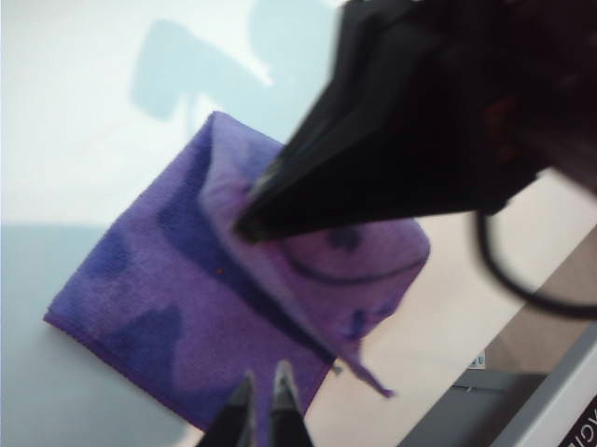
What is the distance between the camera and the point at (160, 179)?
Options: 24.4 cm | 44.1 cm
24.4 cm
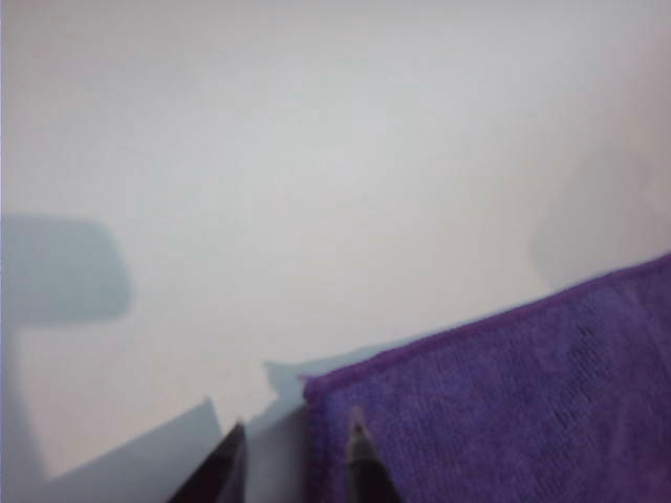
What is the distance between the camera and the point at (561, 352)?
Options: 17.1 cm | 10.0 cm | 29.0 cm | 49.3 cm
17.1 cm
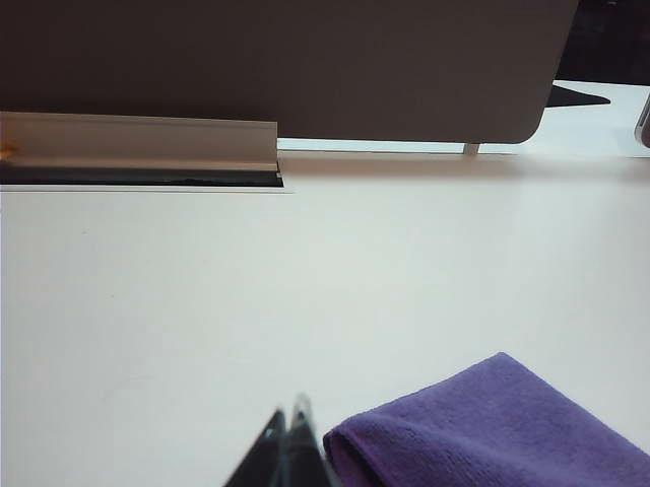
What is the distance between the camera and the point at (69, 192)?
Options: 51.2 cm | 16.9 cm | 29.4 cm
51.2 cm
